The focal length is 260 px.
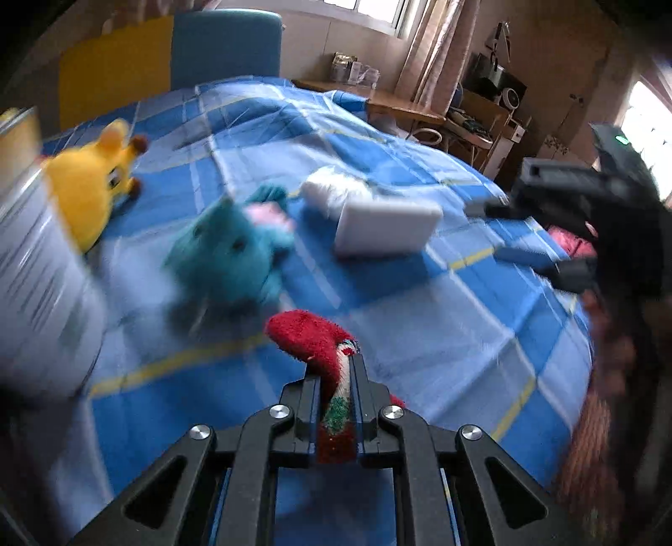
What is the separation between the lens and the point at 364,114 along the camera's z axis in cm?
68.9

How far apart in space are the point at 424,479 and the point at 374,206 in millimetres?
197

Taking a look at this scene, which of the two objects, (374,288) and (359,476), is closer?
(359,476)

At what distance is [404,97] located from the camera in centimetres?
112.7

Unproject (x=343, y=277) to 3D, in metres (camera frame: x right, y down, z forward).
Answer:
(0.008, -0.014, 0.223)

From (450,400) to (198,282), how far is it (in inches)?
7.63

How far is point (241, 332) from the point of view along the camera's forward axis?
0.171 m

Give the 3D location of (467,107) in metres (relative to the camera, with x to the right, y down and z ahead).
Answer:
(1.008, -1.397, 1.371)

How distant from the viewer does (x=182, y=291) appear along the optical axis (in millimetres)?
177

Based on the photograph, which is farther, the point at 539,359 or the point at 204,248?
the point at 539,359

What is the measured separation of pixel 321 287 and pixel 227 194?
164 millimetres

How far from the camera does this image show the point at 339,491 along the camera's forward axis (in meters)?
0.117

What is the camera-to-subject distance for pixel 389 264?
0.245 m

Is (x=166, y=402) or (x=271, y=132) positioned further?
(x=271, y=132)

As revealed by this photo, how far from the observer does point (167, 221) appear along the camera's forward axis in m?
0.219

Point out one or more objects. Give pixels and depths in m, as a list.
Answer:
- blue checked bedspread [441,318]: 0.215 m

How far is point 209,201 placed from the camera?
24.9 centimetres

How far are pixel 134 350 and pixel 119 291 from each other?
60 mm
